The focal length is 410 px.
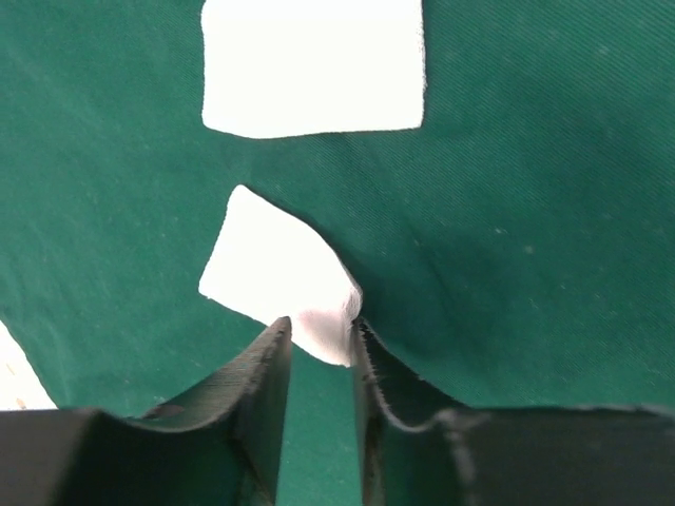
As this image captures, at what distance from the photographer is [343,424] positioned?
0.172 meters

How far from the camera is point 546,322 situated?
11.9cm

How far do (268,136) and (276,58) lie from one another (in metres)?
0.024

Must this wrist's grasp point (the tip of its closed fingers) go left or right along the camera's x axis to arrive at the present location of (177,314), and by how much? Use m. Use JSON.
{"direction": "left", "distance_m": 0.071}

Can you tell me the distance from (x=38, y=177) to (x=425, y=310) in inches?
8.08

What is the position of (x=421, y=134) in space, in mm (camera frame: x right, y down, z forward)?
(22, -35, 117)

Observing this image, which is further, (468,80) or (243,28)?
(243,28)

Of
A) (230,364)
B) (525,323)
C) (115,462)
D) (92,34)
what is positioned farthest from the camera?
(92,34)

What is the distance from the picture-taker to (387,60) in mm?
113

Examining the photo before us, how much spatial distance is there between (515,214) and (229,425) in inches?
3.54

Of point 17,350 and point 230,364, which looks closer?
point 230,364

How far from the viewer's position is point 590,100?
0.318ft

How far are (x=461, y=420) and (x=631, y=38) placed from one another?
0.325 feet

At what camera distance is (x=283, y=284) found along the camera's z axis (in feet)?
0.500

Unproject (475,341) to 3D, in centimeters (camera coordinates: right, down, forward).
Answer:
(4.2, 2.7, 13.2)

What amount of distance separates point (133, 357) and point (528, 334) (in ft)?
0.665

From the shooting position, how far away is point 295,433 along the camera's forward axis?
0.189 m

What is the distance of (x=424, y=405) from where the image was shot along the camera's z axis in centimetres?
7.4

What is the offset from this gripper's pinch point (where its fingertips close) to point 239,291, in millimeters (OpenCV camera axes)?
(-33, -10, 15)

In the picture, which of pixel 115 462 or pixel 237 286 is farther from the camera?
pixel 237 286

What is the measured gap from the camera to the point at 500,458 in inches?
1.25

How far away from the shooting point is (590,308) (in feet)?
0.370

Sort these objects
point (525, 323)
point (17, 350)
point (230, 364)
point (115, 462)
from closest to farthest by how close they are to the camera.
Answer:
point (115, 462) < point (230, 364) < point (525, 323) < point (17, 350)

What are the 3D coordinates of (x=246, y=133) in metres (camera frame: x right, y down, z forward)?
(-0.034, -0.043, 0.142)

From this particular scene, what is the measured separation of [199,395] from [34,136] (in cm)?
18.8

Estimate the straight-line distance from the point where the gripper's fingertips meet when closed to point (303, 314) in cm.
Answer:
0.8

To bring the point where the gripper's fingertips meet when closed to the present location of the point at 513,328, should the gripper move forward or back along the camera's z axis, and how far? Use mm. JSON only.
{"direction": "back", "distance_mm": 24}
